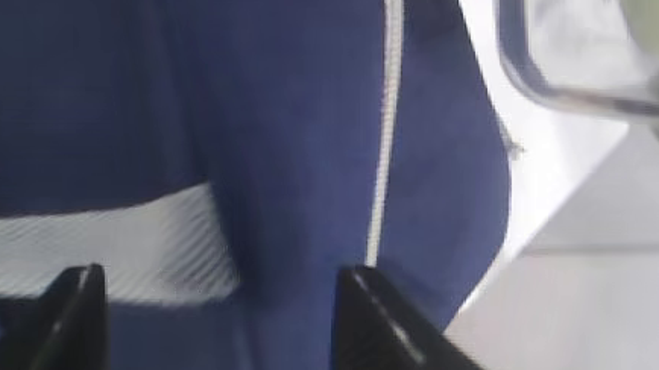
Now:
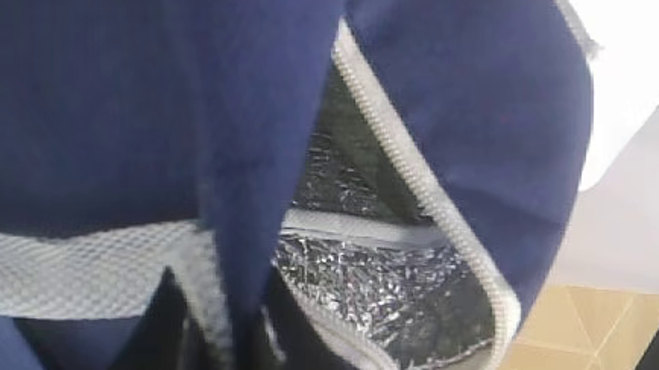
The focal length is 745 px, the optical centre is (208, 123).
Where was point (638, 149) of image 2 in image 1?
[511, 279]
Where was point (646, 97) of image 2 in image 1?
[515, 223]
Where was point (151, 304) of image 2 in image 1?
on the gripper
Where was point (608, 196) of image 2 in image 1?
[483, 323]
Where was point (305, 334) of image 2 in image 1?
on the gripper
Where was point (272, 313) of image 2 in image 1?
on the gripper
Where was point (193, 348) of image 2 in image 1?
on the gripper
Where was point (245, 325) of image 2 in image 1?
on the gripper
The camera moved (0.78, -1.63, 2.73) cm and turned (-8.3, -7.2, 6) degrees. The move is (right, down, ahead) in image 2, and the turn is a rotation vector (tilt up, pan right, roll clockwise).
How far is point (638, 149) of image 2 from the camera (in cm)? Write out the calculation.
Match in image 1: (511, 279)
Lens distortion: small
Without the rotation = (511, 279) rotated by (8.3, 7.2, -6) degrees = (630, 136)
Parallax in y = 136 - 149 = -13 px
Pixels from centre = 136 - 123 = 13 px
Depth = (focal length * move down - pixels from centre * move ahead) / parallax = (745 * (-1.63) - 13 * 2.73) / (-13) = (-1214.35 - 35.49) / (-13) = -1249.84 / (-13) = 96.1 cm
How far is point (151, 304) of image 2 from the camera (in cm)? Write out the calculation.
Match in image 1: it moves with the camera, so can't triangulate
Depth ≈ 10.5 cm
